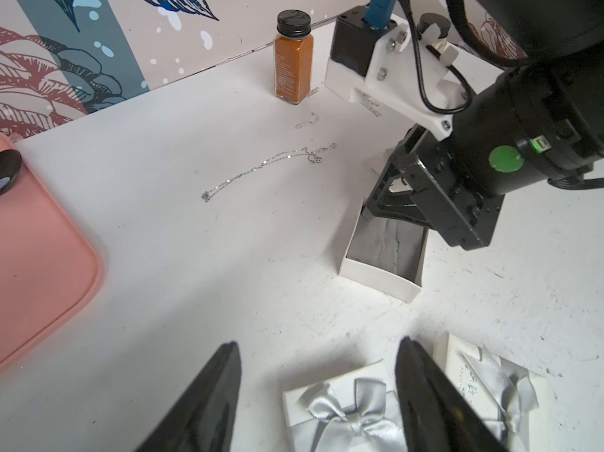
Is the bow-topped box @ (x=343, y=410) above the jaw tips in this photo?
no
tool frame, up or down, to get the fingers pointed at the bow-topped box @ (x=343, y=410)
down
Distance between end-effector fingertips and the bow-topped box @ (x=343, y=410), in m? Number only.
0.128
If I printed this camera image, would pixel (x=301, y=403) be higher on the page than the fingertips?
no
